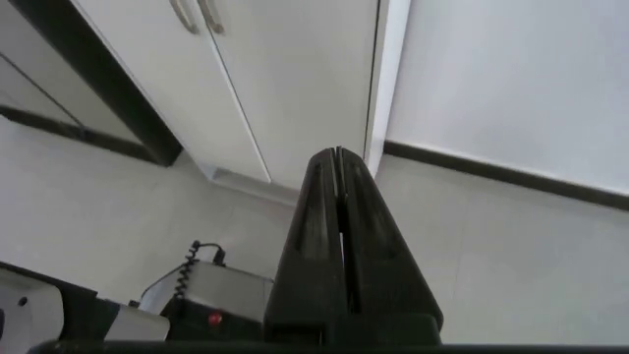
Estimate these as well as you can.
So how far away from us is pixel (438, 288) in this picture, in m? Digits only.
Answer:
0.865
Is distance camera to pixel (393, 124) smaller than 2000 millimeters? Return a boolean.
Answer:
True
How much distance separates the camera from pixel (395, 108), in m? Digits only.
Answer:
0.860
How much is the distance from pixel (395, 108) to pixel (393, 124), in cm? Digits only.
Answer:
7.0
